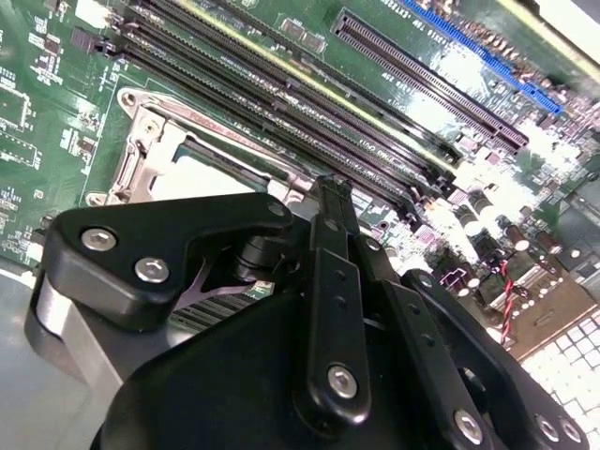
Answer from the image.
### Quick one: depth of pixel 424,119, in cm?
15.2 cm.

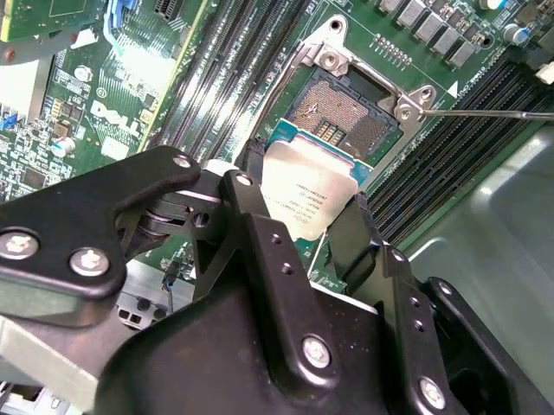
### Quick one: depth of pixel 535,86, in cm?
16.1 cm.

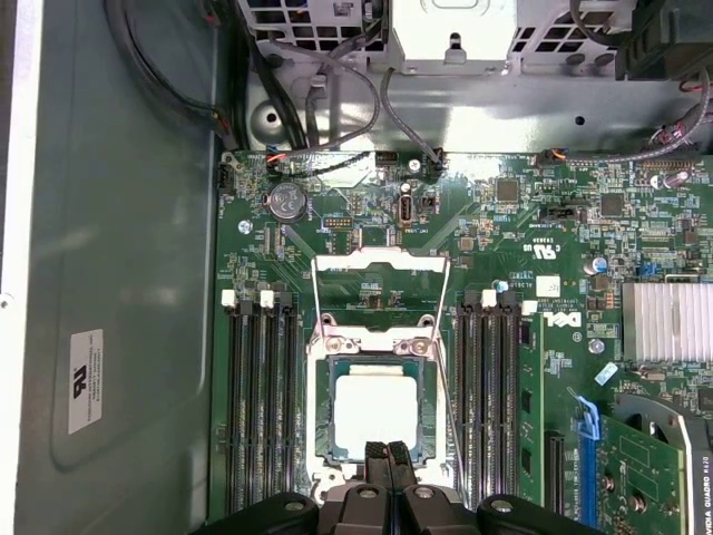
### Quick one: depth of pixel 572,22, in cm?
22.8 cm.

